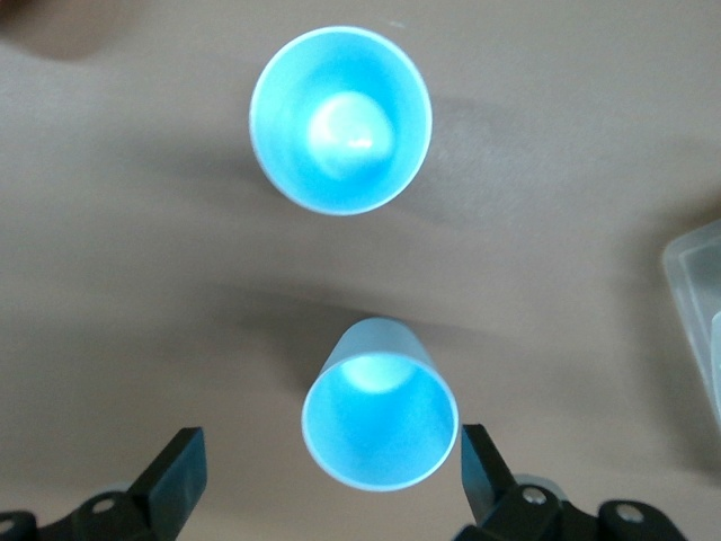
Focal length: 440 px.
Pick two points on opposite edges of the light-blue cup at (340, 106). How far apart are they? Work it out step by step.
Physical span ~ 7.7 cm
Opposite edges: (340, 26), (340, 214)
Apparent span = 214 - 26 = 188 px
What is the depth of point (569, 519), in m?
0.100
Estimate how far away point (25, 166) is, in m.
0.275
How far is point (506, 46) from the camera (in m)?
0.253
